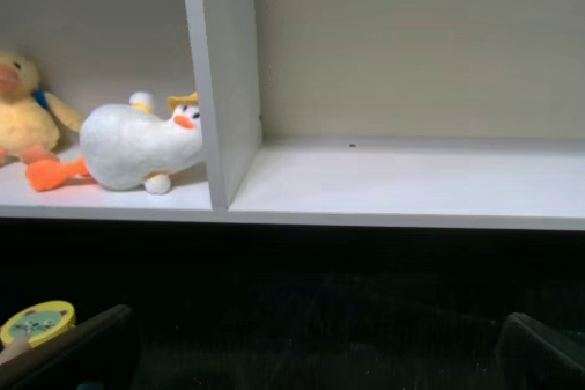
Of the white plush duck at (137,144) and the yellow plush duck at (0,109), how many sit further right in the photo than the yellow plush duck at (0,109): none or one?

One.

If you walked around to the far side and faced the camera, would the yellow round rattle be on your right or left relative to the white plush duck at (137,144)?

Right.

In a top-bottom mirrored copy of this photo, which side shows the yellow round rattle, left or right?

Left.

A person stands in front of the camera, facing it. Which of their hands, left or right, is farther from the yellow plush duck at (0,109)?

Left.

